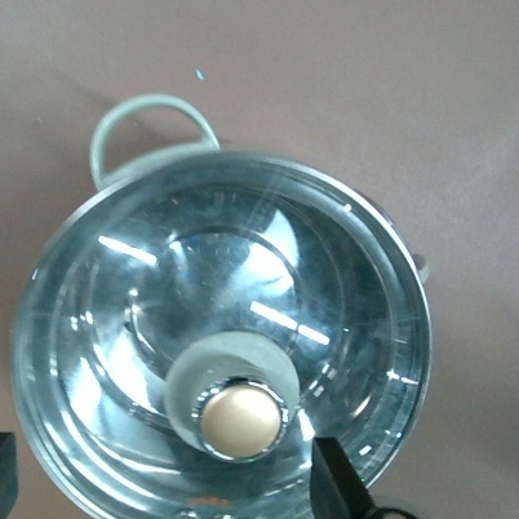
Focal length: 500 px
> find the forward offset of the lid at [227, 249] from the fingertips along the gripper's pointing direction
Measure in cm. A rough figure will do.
21 centimetres
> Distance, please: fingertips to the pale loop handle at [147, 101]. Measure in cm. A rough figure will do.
29 centimetres
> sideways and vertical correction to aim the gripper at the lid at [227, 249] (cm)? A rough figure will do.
right: 3 centimetres; up: 6 centimetres
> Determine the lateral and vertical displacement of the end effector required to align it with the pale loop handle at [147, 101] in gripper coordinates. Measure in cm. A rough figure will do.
left: 3 centimetres; up: 17 centimetres
